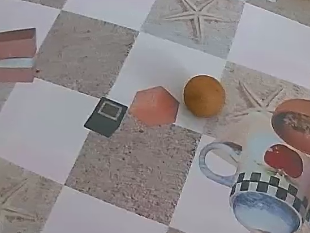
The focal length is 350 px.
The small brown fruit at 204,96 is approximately 0.026 m in width.
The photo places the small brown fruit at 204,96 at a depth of 0.203 m.
